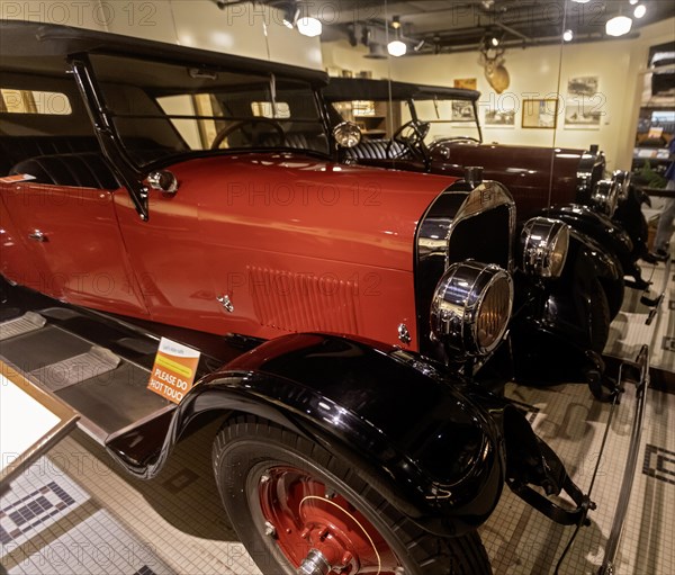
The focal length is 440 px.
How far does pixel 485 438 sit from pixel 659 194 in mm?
3634

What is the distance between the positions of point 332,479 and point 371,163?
3.62m

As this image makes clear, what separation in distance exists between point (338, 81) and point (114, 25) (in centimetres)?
206

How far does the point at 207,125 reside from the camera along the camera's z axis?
2959mm

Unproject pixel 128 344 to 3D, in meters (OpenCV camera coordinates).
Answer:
(-1.10, 0.30, 2.31)

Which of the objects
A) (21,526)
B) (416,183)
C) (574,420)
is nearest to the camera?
(416,183)

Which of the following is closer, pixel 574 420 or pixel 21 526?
pixel 21 526

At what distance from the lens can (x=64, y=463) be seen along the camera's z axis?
220 cm

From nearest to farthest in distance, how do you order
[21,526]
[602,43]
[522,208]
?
[21,526] < [602,43] < [522,208]

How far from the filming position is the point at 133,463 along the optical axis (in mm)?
1519

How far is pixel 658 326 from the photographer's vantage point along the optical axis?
10.4 ft

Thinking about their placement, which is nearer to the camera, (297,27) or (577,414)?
(577,414)

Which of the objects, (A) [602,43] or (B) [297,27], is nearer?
(A) [602,43]

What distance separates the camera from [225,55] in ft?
6.95

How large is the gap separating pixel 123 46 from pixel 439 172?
2764 mm

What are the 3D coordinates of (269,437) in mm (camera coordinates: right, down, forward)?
(-185, 407, 1196)

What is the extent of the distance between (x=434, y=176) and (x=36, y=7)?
12.0 feet

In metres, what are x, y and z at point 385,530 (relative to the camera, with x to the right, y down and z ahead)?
(0.12, 0.60, 1.08)

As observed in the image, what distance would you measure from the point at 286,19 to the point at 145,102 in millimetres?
1652

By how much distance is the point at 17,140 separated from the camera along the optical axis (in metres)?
3.01

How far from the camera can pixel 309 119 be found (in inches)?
111

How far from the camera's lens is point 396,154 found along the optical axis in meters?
4.59

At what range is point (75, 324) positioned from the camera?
264cm
